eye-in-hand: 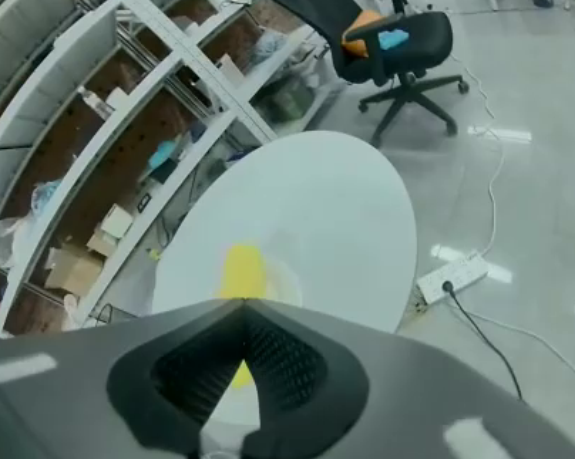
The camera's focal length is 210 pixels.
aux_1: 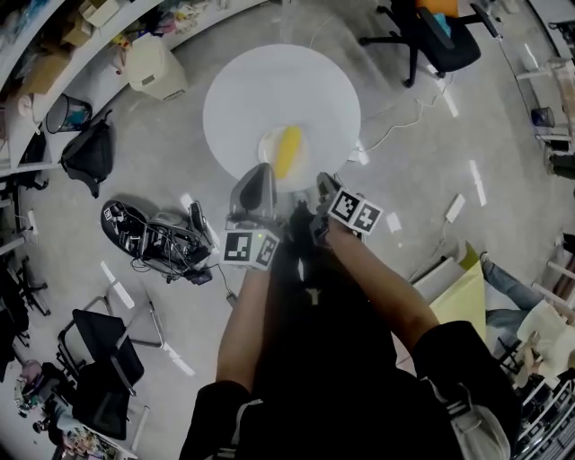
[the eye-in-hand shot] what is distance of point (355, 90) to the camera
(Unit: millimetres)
About 1447 millimeters
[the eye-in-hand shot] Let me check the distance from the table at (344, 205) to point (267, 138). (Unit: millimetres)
About 1059 millimeters
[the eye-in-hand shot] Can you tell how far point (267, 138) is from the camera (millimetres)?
About 1180 millimeters
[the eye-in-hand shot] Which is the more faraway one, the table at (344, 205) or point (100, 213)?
Point (100, 213)
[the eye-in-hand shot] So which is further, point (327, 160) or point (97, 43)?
Point (97, 43)
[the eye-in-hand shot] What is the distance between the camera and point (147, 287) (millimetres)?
About 1336 millimeters
